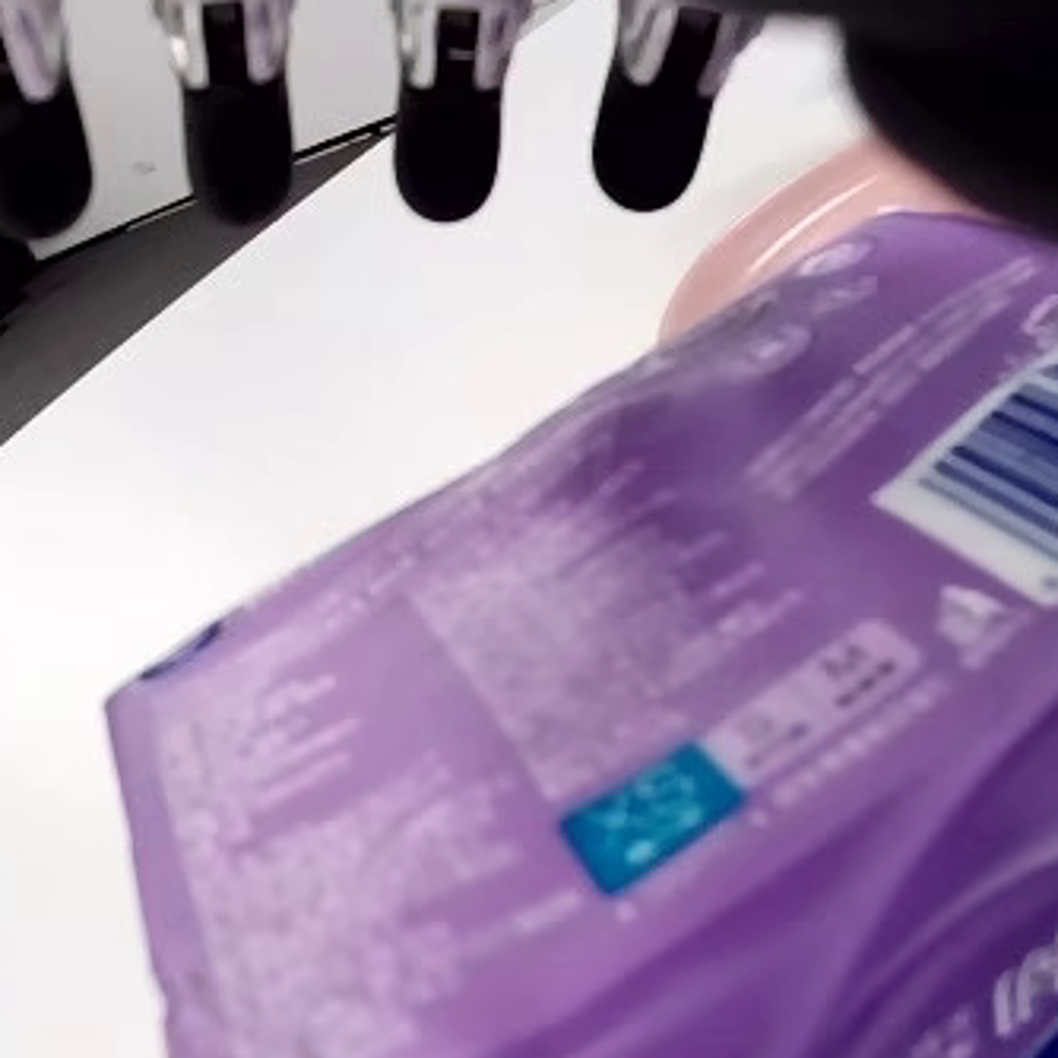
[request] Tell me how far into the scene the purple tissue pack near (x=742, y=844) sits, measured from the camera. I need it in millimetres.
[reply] 83 millimetres or so.
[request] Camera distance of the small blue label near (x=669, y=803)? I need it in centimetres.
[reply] About 9.0 centimetres from the camera.
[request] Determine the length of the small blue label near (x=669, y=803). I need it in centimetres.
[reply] That's around 1.1 centimetres.
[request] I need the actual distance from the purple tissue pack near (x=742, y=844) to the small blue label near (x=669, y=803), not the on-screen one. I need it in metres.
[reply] approx 0.008 metres
